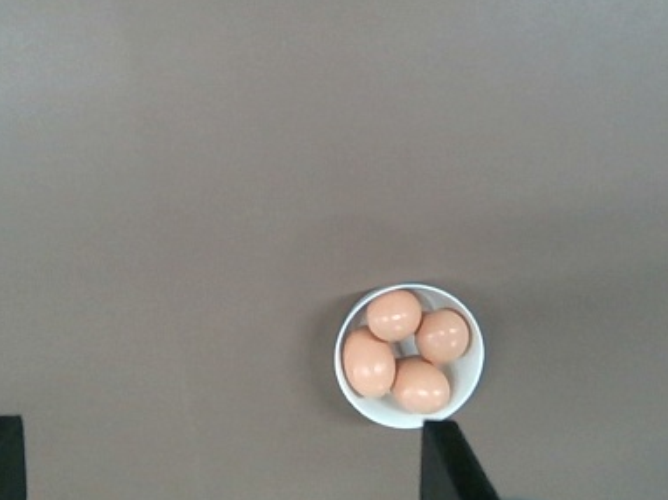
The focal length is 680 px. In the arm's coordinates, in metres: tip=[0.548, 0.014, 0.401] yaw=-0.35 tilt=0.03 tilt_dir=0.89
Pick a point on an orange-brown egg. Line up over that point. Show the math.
Orange-brown egg: pixel (422, 390)
Spot straight below the gripper: (250, 218)
Gap right in the image: about 0.132 m
Gap up in the image: about -0.129 m
Image right, in the arm's axes = (cos(yaw), sin(yaw)) = (cos(-0.35), sin(-0.35)) = (0.939, -0.343)
Image up, in the arm's axes = (-sin(yaw), cos(yaw)) = (0.343, 0.939)
Move = gap right * image right + gap up * image up = 0.132 * (0.939, -0.343) + (-0.129) * (0.343, 0.939) = (0.080, -0.166) m
New position = tip + move = (0.548, 0.014) + (0.080, -0.166) = (0.628, -0.152) m
Distance to move = sqrt(0.080^2 + (-0.166)^2) = 0.184 m
Lined up already (within 0.02 m)? 0.184 >= 0.02, so no
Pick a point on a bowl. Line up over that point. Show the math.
Bowl: pixel (466, 369)
Spot straight below the gripper: (250, 218)
Gap right in the image: about 0.173 m
Gap up in the image: about -0.121 m
Image right, in the arm's axes = (cos(yaw), sin(yaw)) = (cos(-0.35), sin(-0.35)) = (0.939, -0.343)
Image up, in the arm's axes = (-sin(yaw), cos(yaw)) = (0.343, 0.939)
Move = gap right * image right + gap up * image up = 0.173 * (0.939, -0.343) + (-0.121) * (0.343, 0.939) = (0.121, -0.173) m
New position = tip + move = (0.548, 0.014) + (0.121, -0.173) = (0.669, -0.159) m
Distance to move = sqrt(0.121^2 + (-0.173)^2) = 0.211 m
Lined up already (within 0.02 m)? 0.211 >= 0.02, so no
